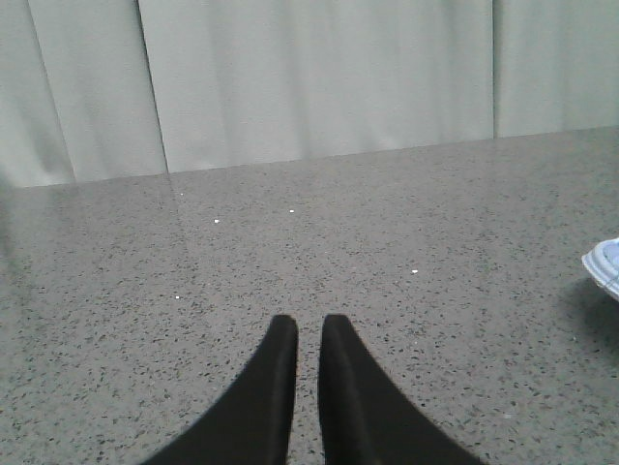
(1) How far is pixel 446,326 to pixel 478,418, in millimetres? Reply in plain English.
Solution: From pixel 446,326 to pixel 478,418 it is 68 millimetres.
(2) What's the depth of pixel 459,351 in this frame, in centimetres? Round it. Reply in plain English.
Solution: From where the picture was taken, pixel 459,351 is about 25 centimetres away.
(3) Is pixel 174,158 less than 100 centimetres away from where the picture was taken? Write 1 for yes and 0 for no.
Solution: 1
